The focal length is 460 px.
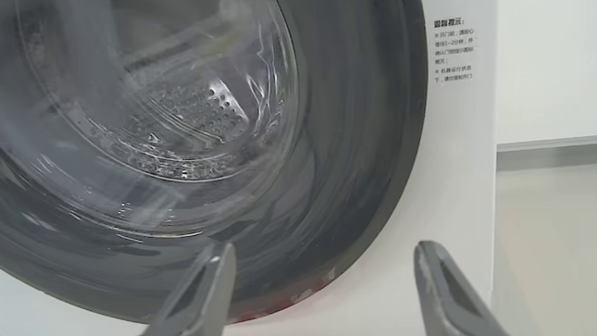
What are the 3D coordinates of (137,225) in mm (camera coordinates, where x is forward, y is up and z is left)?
(466, -58, 159)

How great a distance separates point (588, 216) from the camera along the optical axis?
0.881 meters

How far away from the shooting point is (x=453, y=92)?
37.5cm

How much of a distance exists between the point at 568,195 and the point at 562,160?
0.611 ft

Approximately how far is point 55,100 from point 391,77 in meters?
0.323

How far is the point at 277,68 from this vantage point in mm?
405

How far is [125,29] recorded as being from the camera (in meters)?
0.436

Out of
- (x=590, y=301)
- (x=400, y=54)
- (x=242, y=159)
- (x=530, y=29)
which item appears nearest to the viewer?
(x=400, y=54)

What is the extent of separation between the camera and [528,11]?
918 mm

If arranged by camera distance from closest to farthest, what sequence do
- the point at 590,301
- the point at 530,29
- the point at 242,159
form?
the point at 242,159 < the point at 590,301 < the point at 530,29

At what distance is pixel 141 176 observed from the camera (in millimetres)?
477

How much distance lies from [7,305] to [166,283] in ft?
0.790

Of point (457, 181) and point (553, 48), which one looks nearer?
point (457, 181)

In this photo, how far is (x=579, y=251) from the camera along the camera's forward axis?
0.789 m

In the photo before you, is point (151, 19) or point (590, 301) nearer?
point (151, 19)

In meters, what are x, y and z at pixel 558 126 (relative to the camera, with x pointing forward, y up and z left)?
(0.995, 0.095, -0.580)

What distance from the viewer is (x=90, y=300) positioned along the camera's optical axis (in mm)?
477

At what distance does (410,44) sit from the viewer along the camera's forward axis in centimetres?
34.1

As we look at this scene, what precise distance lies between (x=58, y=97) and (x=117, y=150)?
69 millimetres

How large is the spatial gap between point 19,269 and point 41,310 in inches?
3.42

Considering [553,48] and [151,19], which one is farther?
[553,48]

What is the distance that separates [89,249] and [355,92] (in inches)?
12.11

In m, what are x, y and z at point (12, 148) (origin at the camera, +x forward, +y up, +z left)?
(0.475, 0.017, 0.277)
